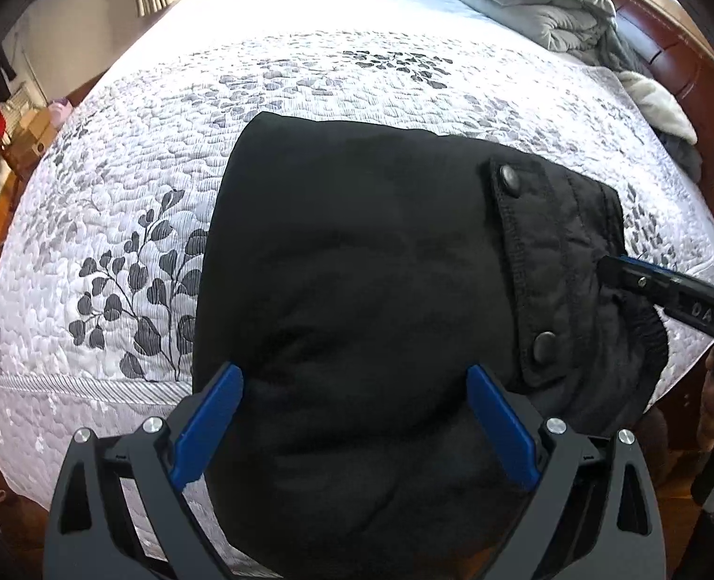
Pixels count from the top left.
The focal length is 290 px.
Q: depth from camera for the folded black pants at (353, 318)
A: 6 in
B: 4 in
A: B: 4 in
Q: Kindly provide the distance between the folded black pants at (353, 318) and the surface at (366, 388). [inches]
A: 1 in
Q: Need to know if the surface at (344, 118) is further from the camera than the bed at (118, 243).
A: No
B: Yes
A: B: Yes
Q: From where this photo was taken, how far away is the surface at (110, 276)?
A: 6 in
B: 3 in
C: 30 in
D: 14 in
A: A: 6 in
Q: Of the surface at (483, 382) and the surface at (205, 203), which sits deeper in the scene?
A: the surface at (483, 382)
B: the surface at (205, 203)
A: B: the surface at (205, 203)
